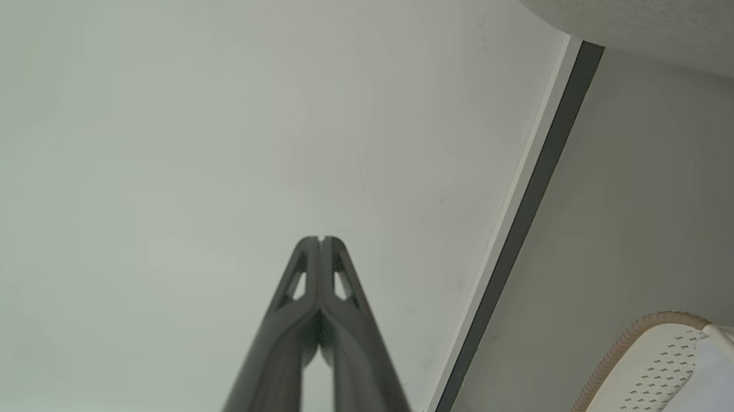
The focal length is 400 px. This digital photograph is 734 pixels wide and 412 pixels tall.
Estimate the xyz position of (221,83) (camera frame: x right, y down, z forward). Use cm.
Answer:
(-22.6, -19.0, 59.4)

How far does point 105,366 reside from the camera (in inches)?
32.26

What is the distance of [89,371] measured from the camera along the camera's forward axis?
817 millimetres

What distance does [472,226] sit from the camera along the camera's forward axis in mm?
777

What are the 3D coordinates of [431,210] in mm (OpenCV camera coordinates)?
(119, 9, 748)

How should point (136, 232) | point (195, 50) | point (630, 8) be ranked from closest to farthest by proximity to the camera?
point (630, 8) → point (195, 50) → point (136, 232)

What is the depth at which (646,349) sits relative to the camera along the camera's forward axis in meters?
0.393

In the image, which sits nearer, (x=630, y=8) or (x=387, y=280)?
(x=630, y=8)

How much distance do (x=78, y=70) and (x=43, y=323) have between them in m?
0.552

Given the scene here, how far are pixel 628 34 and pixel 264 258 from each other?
639 mm

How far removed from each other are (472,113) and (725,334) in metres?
0.447

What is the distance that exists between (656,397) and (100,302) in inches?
35.96

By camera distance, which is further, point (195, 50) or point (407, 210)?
point (407, 210)

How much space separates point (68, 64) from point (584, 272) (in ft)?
2.935

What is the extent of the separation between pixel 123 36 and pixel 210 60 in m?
0.127

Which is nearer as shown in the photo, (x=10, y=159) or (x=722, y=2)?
(x=722, y=2)

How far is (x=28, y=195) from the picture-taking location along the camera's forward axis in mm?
619

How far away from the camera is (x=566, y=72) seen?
0.665 metres

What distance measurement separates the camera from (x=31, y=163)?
0.597 metres

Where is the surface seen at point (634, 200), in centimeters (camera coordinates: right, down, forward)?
(39.6, -0.7, 61.4)

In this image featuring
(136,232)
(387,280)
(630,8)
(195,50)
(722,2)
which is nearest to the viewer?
(722,2)

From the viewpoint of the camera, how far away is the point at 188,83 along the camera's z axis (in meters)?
0.586

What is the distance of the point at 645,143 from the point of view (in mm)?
606
